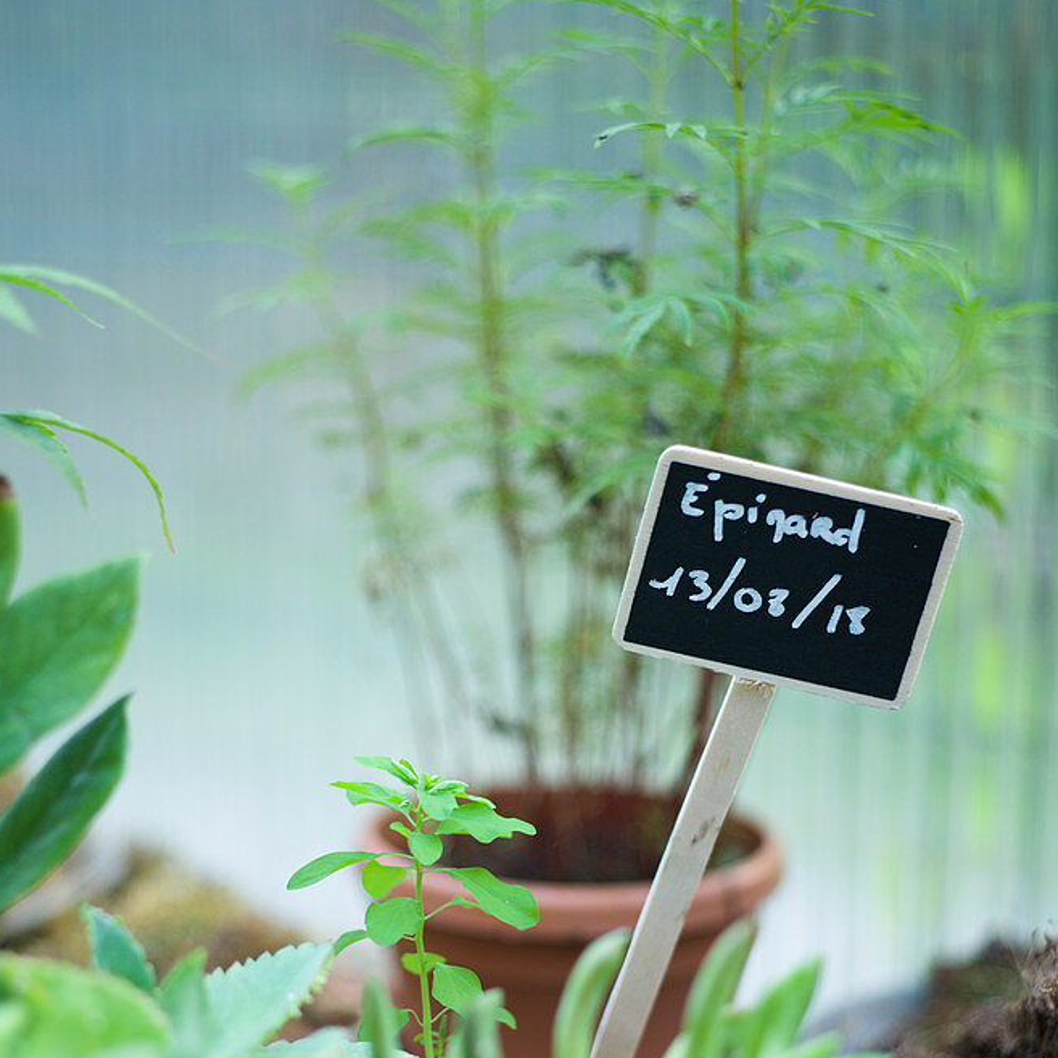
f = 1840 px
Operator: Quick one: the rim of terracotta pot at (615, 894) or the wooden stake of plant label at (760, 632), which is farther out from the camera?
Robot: rim of terracotta pot
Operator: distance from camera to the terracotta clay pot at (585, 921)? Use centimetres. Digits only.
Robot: 58.3
